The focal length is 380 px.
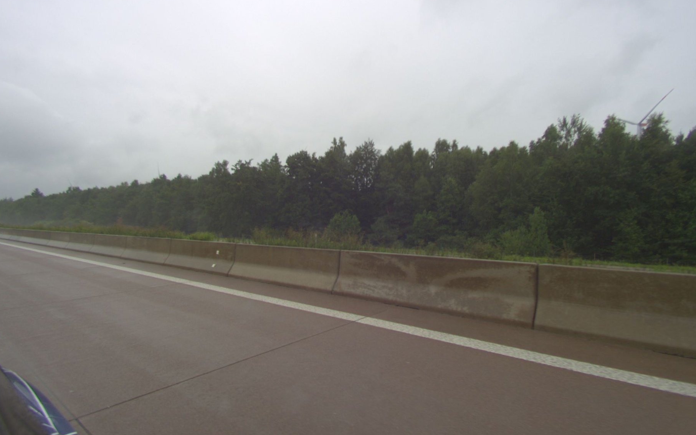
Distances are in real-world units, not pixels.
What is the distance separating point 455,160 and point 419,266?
7120 cm

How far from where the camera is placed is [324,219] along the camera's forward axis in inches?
2955

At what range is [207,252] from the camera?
10364mm

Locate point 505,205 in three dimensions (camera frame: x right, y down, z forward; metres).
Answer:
(22.65, -1.75, 55.46)

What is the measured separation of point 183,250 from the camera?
1123 cm

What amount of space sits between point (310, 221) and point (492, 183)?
33799 millimetres

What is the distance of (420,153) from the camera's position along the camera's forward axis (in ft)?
251

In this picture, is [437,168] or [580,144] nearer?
[580,144]

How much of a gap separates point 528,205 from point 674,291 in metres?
49.9

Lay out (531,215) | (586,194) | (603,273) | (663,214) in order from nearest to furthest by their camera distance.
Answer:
(603,273) → (663,214) → (586,194) → (531,215)

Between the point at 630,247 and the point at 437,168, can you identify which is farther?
the point at 437,168

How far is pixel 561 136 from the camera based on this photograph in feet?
176

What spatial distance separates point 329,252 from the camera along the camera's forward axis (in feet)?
24.8

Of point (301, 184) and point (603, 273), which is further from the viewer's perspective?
point (301, 184)

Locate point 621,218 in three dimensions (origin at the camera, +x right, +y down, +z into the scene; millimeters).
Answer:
(30549, 88, 43348)

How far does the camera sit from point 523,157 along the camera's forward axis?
57537 mm

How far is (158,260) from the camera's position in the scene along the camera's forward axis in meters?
12.0

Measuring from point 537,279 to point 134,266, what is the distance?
1181 cm

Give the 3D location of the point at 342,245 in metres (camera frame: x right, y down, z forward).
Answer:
(-0.11, 0.57, 8.02)

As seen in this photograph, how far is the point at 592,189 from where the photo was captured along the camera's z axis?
147 ft

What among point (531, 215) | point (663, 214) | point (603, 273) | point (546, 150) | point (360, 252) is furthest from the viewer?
point (546, 150)

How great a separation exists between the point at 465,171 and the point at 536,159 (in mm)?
14436

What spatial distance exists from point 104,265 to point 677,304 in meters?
13.9
